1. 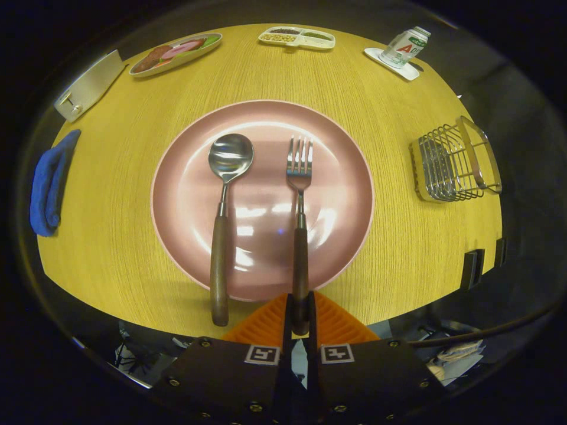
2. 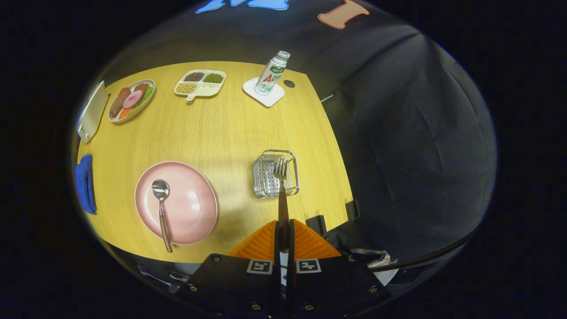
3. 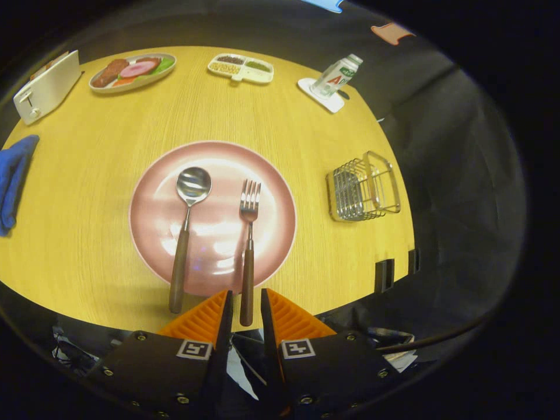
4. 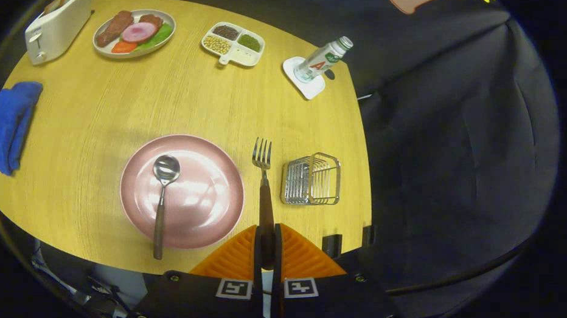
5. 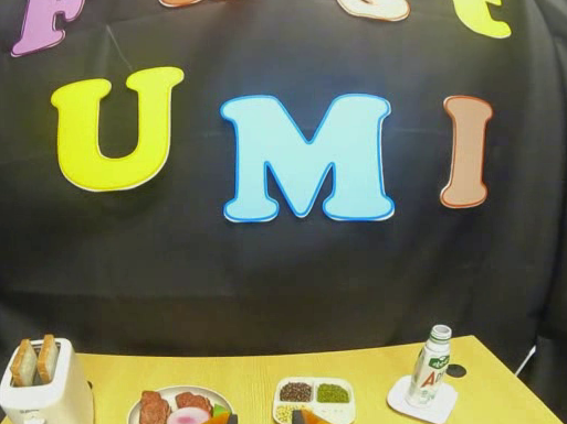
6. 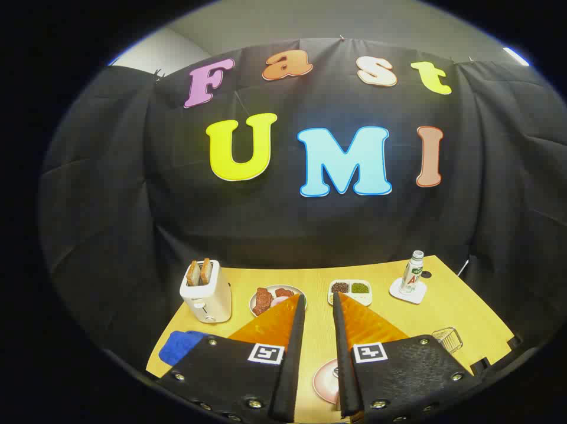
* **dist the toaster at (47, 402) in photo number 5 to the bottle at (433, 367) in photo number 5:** 25.7 in
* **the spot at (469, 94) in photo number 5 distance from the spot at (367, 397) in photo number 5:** 31.9 in
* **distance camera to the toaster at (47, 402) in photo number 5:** 14.1 in
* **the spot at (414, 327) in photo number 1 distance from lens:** 37.5 in
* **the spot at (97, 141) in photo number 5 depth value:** 25.3 in
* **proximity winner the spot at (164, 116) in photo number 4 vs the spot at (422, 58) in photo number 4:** the spot at (164, 116) in photo number 4
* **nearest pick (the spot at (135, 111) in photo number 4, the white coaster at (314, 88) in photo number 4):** the spot at (135, 111) in photo number 4
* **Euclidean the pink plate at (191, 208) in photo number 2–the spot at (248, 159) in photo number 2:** 8.0 in
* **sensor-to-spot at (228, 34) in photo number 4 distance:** 15.9 in
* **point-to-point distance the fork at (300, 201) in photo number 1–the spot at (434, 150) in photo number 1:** 7.8 in
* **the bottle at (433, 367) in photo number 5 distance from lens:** 21.5 in
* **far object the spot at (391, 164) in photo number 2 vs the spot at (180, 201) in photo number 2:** the spot at (391, 164) in photo number 2
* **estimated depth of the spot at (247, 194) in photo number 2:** 12.9 in
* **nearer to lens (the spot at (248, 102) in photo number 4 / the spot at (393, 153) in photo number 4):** the spot at (248, 102) in photo number 4
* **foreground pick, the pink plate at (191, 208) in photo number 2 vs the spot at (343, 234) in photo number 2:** the pink plate at (191, 208) in photo number 2
